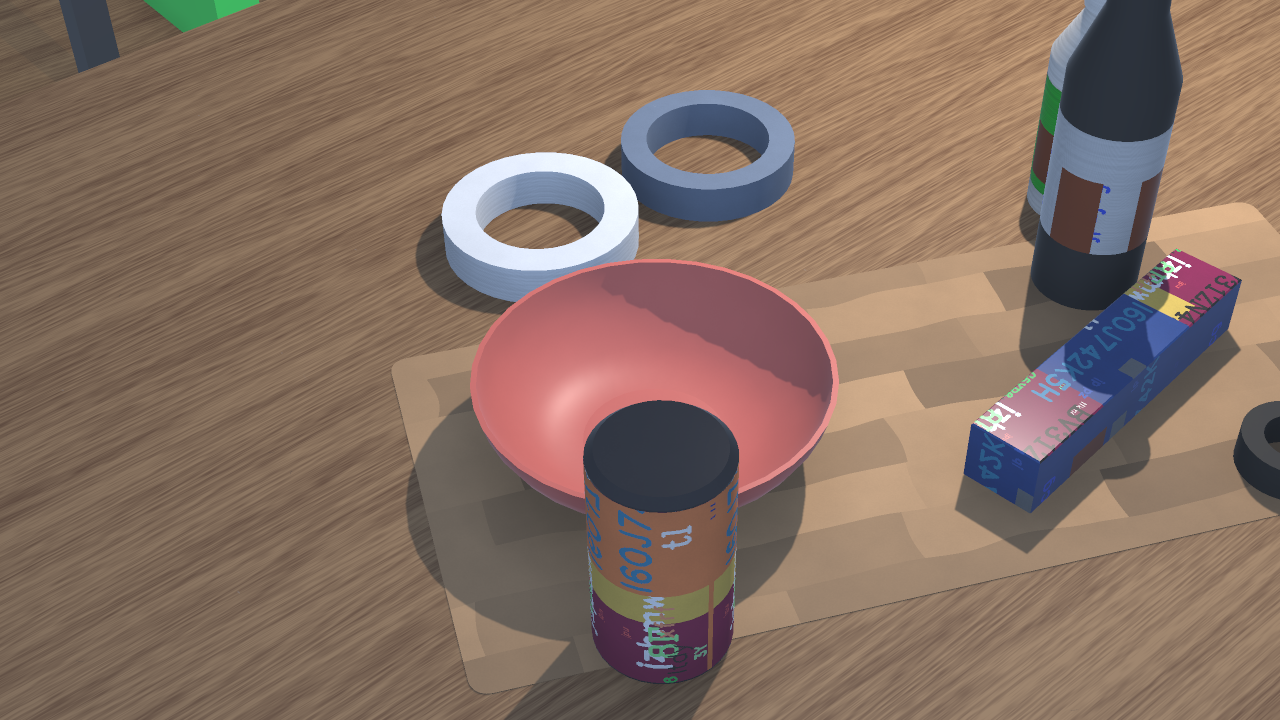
Prompt: Can I get the width of the roll of tape at <708, 189>, in cm?
Response: 10.5

Prompt: For a 3 centimetres opening, is the can at <661, 539> narrow enough? Yes or no?
Response: No.

Prompt: Need the can at <661, 539>'s length. Answer in cm.
Response: 13.2

